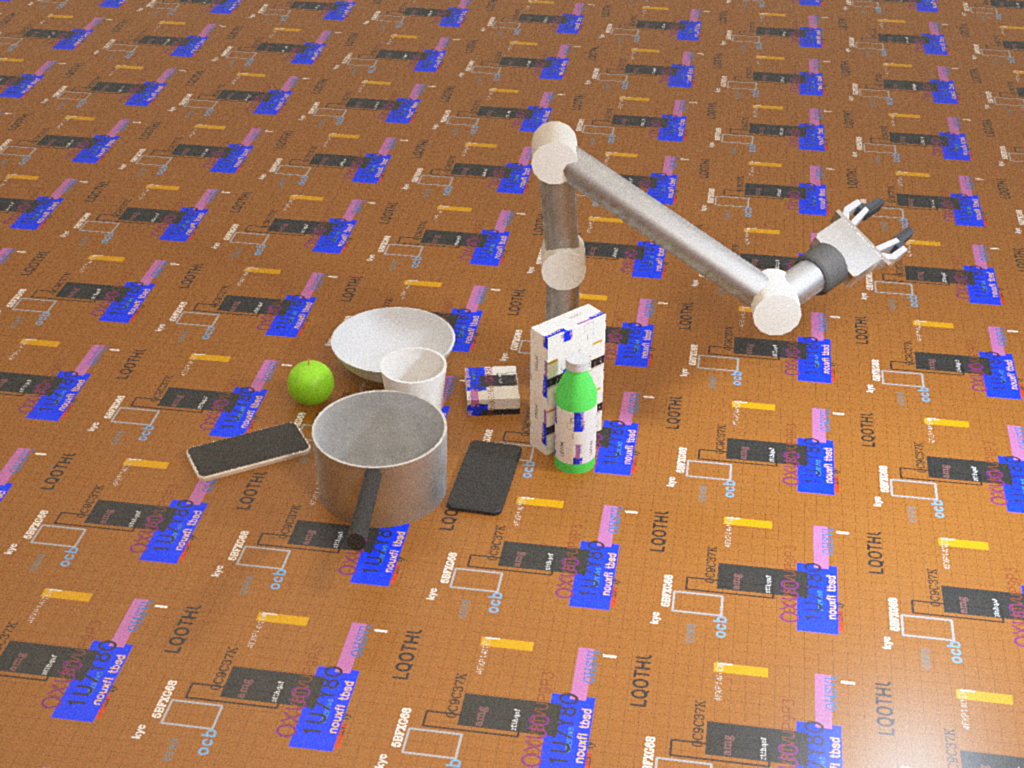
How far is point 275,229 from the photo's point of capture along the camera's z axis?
8.402ft

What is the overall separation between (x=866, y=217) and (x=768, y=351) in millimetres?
296

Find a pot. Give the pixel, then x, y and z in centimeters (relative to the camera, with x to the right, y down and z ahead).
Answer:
(380, 442), at (-17.5, 7.8, 202.4)

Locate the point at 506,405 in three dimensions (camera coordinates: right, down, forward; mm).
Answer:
(-8, 30, 2094)

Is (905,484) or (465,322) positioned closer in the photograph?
(905,484)

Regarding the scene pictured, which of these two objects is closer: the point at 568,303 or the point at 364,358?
the point at 568,303

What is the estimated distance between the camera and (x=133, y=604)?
177.9cm

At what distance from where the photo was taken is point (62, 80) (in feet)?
10.18

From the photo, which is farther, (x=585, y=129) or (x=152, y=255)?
(x=585, y=129)

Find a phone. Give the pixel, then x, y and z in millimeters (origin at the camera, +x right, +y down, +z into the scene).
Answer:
[484,478], at (-36, 122, 1969)

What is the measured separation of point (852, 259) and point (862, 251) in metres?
0.02

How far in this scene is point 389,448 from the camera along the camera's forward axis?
2029 millimetres

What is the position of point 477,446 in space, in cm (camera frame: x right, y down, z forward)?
(-4.6, 8.3, 202.8)

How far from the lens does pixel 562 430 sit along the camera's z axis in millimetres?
1961

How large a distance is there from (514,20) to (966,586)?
197.7 centimetres

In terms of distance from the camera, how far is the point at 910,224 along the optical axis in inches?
101.41

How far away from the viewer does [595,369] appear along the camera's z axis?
6.591 feet

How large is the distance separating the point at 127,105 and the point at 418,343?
1.09m

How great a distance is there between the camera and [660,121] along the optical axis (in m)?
2.93
